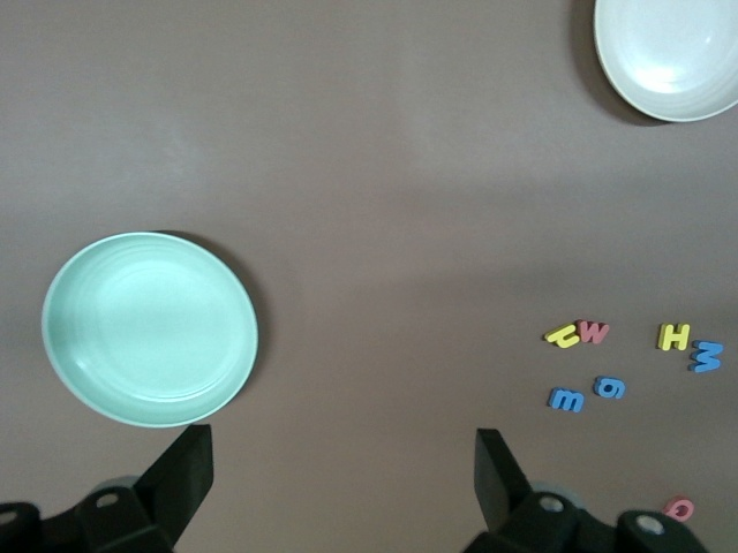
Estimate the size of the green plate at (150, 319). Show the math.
True size ≈ 19.8 cm
Edge pixels: (53, 281), (246, 377)
Size in the image = √((246 - 53)² + (377 - 281)²) = 216 px
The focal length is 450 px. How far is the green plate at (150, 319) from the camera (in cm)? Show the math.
Depth = focal length · true size / size in the image = 450 · 19.8 / 216 = 41.2 cm
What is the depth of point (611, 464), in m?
0.55
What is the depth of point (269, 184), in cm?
43.5
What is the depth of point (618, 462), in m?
0.55
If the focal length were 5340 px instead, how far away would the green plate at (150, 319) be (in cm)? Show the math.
Depth = focal length · true size / size in the image = 5340 · 19.8 / 216 = 489.5 cm
